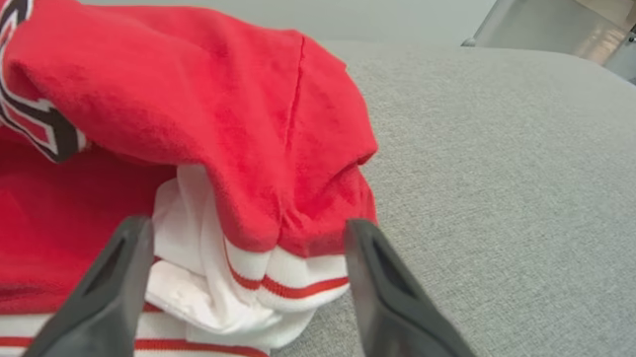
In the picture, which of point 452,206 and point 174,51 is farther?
point 452,206

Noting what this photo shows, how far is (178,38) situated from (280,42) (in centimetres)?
3.8

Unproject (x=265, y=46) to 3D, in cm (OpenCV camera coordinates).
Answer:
(-1.8, -4.6, 16.9)

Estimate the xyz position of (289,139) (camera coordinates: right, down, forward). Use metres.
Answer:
(-0.009, -0.012, 0.155)

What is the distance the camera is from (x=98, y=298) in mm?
78

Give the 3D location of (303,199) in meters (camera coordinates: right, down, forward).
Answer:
(-0.005, 0.007, 0.149)

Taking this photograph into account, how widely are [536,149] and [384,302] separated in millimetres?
412

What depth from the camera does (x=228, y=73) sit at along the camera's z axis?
0.499 ft

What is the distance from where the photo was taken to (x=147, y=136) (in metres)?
0.120

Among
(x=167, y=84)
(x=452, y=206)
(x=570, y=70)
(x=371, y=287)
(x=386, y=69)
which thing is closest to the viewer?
(x=371, y=287)

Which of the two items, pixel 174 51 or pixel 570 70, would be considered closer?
pixel 174 51

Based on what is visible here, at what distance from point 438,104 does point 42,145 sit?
1.254 ft

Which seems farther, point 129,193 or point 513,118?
point 513,118

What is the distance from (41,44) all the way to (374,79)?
0.361m

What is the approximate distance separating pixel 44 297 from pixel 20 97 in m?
0.062

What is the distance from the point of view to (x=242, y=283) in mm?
140

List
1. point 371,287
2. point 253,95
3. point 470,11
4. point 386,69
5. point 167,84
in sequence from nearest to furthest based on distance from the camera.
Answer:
point 371,287, point 167,84, point 253,95, point 386,69, point 470,11

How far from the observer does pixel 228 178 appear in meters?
0.130

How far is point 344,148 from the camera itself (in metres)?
0.157

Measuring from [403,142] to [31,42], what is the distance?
0.972ft

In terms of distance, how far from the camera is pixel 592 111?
0.598 m

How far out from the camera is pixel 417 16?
100.9 centimetres

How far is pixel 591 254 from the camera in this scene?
0.358 m
